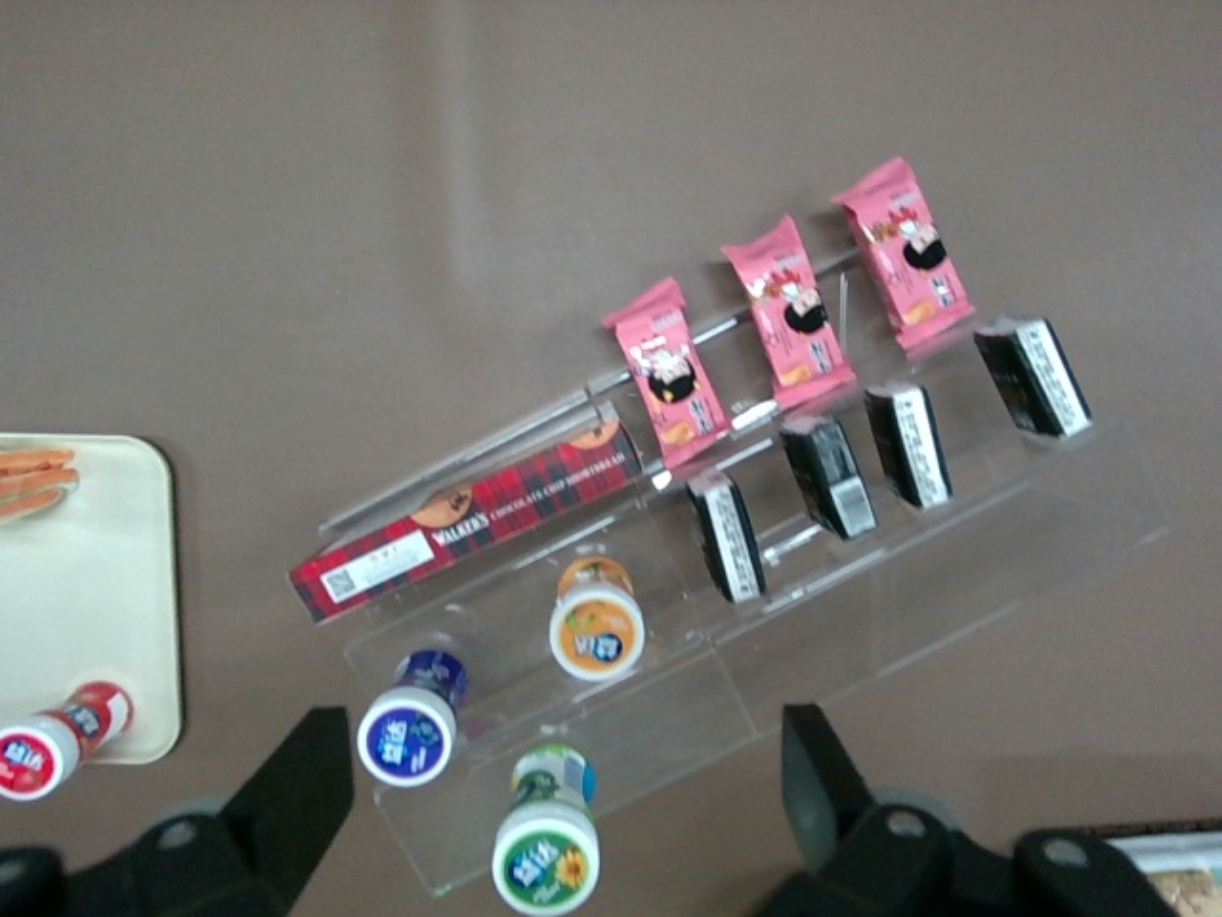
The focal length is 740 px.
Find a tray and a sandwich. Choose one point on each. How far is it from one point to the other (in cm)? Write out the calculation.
Tray: pixel (86, 595), depth ≈ 58.2 cm
Sandwich: pixel (29, 480), depth ≈ 55.0 cm
Gap across the image ≈ 9.5 cm
Depth gap = 58.2 − 55.0 = 3.2 cm
Straight-line distance = √(gap across the image² + depth gap²) = √(9.5² + 3.2²) = 10.0 cm
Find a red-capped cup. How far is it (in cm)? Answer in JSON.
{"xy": [50, 746], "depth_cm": 51.0}
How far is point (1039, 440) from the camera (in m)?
0.471
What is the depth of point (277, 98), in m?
0.546
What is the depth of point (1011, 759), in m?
0.628
